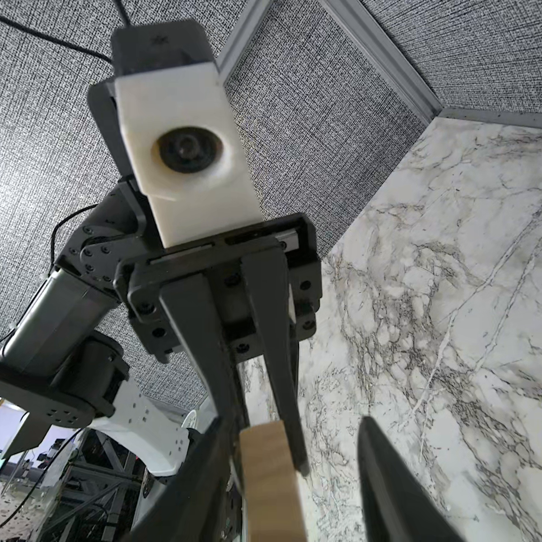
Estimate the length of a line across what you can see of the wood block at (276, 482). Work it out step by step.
Real size ≈ 1.5 cm
Edge pixels: (244, 485), (297, 481)
Size in pixels = √((297 − 244)² + (485 − 481)²) = 53 px
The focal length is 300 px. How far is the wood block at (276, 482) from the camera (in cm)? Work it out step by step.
Depth = focal length × real size / size in pixels = 300 × 1.5 / 53 = 8.5 cm
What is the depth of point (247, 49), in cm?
58.5
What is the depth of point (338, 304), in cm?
58.9
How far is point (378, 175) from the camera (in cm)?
73.4
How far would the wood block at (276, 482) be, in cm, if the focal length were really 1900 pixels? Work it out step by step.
Depth = focal length × real size / size in pixels = 1900 × 1.5 / 53 = 53.8 cm
